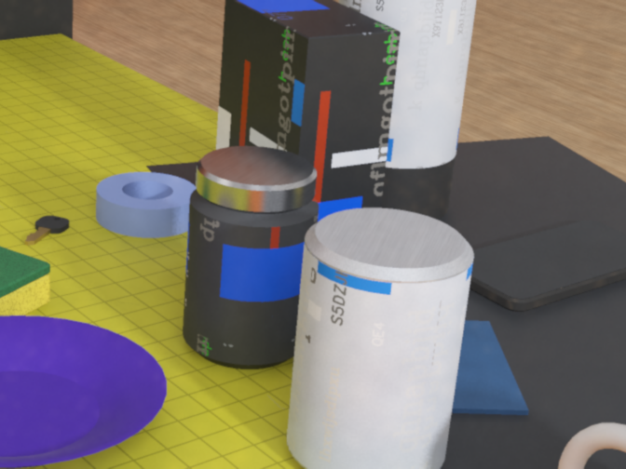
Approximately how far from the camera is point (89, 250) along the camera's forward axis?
32.52 inches

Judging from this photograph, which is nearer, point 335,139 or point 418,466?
point 418,466

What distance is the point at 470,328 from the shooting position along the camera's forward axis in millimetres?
765

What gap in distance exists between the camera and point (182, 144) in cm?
101.3

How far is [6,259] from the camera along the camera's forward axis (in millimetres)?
748

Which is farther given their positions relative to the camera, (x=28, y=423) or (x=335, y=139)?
(x=335, y=139)

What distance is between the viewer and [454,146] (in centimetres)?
90.8

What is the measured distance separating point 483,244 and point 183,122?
0.945 ft

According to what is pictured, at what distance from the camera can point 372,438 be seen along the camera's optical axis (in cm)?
59.6

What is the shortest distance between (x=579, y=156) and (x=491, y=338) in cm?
34.5

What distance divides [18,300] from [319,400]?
208 mm

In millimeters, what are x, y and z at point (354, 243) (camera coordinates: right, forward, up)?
(18, 589, -4)

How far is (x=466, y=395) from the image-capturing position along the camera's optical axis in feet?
2.281

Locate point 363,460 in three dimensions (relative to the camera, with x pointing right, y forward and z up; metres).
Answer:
(0.022, 0.601, -0.099)

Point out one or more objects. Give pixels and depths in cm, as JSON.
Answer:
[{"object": "key", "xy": [47, 228], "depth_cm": 84.3}, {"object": "can", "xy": [377, 341], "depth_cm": 57.8}, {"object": "plate", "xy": [27, 391], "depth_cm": 66.1}]

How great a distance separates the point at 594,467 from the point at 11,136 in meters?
0.528

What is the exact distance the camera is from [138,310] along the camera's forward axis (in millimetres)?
759
